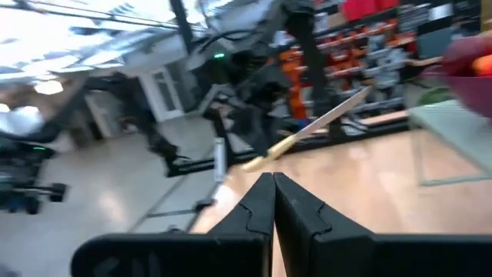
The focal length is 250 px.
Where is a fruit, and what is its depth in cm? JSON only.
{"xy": [469, 48], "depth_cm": 27.5}
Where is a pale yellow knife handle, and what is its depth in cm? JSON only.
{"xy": [277, 152], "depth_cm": 35.9}
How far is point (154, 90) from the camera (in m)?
5.128
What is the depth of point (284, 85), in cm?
39.2
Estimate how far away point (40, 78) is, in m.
4.356
